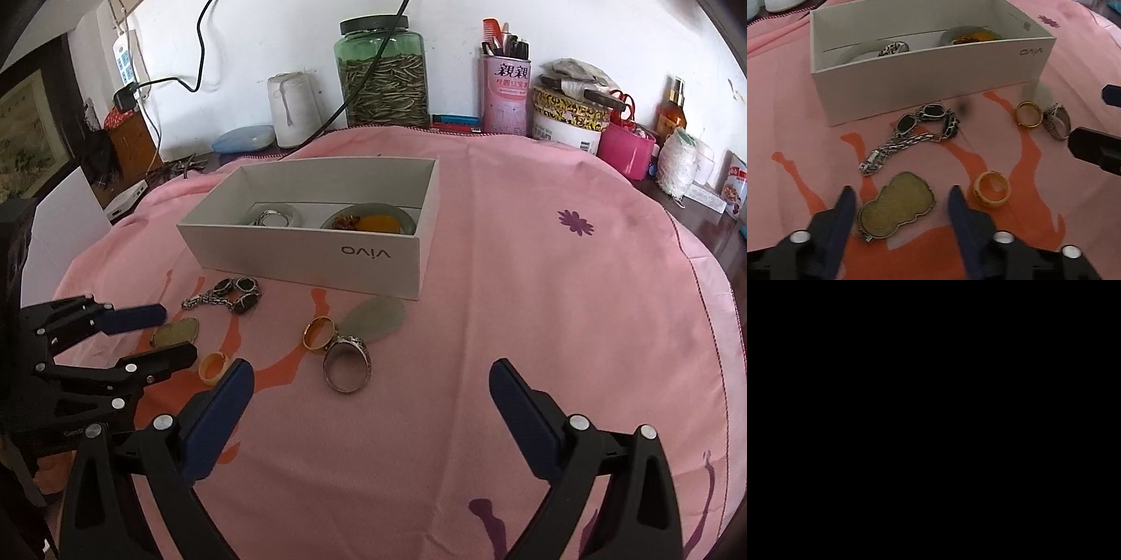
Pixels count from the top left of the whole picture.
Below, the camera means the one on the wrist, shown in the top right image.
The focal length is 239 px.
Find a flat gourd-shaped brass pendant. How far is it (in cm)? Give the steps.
Pixel: (896, 206)
Edge pixels: (856, 228), (927, 184)
Size in the image = sqrt((927 - 856)^2 + (228 - 184)^2) = 84 px
Real size ≈ 4.6 cm
Depth = focal length * real size / size in the image = 239 * 4.6 / 84 = 13.1 cm
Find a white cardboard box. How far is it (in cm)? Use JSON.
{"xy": [933, 77], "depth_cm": 15.1}
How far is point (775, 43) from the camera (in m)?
0.22
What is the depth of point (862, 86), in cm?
13.9
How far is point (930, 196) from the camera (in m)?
0.13
